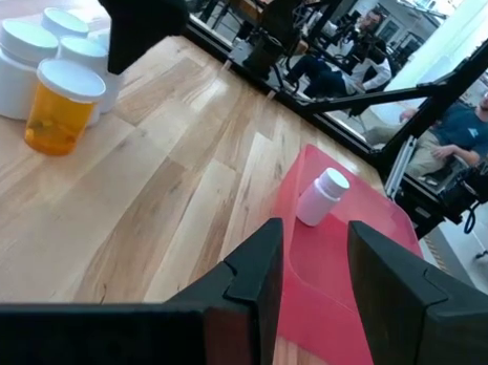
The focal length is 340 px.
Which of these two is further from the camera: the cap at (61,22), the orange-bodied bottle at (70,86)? The cap
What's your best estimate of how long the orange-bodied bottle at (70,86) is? ~77 mm
